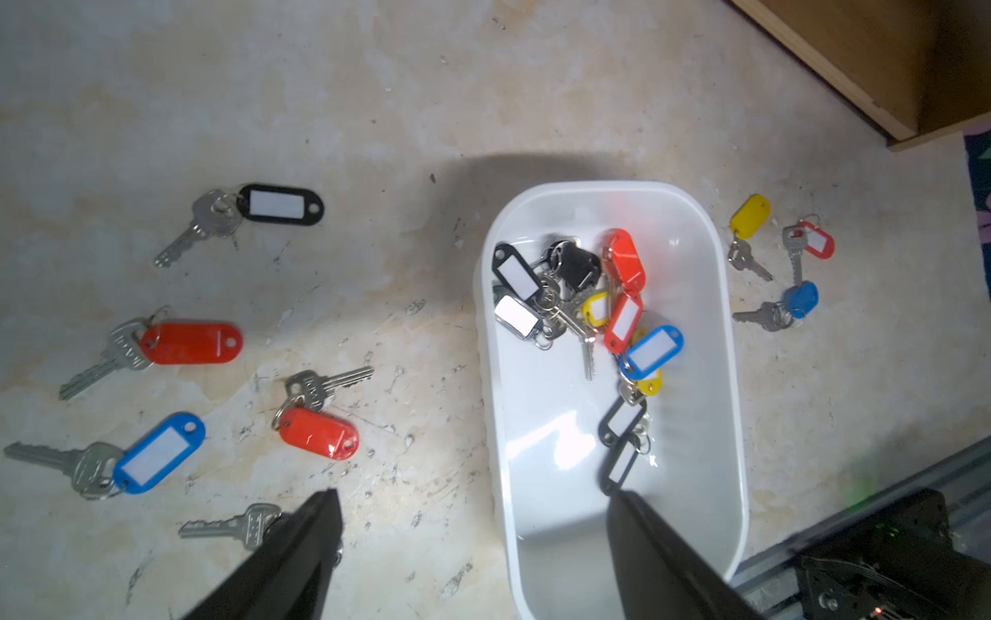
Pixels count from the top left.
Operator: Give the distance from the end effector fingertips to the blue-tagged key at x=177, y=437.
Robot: The fingertips are 8.0 inches from the blue-tagged key at x=177, y=437.
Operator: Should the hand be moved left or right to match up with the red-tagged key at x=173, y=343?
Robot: Left, I think.
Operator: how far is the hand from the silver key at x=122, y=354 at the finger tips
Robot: The fingertips are 8.9 inches from the silver key at x=122, y=354.
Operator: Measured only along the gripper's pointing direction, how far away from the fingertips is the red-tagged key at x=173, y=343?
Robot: 4.2 inches.
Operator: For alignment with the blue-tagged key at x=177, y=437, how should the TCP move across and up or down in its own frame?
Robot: The in-plane displacement from the gripper axis to the blue-tagged key at x=177, y=437 amounts to 6.9 inches to the left and 2.4 inches down.
